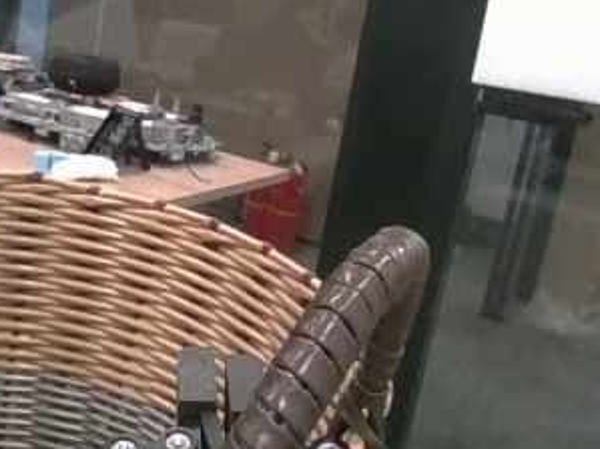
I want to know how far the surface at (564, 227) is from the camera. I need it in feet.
5.7 feet

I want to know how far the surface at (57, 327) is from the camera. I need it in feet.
1.4 feet

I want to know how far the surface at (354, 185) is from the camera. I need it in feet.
6.2 feet

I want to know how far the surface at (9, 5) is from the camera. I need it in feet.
8.3 feet

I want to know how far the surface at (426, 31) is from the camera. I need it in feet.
5.7 feet

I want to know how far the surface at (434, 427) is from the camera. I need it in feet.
6.4 feet

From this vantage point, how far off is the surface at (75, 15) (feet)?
7.9 feet

